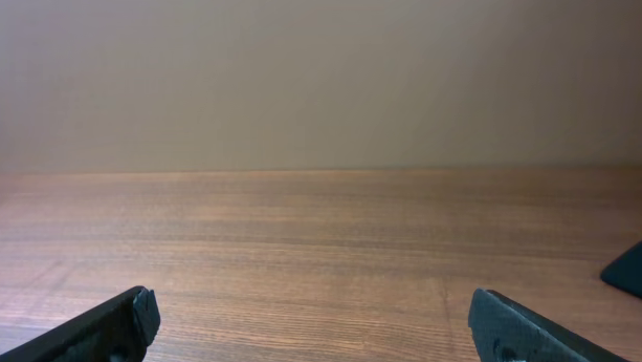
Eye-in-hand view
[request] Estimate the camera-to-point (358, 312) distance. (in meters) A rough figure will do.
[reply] 0.33 metres
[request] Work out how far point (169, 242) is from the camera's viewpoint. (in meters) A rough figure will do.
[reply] 0.46 metres
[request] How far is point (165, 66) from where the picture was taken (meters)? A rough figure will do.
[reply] 0.58 metres
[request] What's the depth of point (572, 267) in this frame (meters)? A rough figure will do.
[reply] 0.36 metres
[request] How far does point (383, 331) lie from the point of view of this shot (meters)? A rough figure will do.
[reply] 0.31 metres
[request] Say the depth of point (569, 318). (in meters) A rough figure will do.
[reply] 0.31 metres
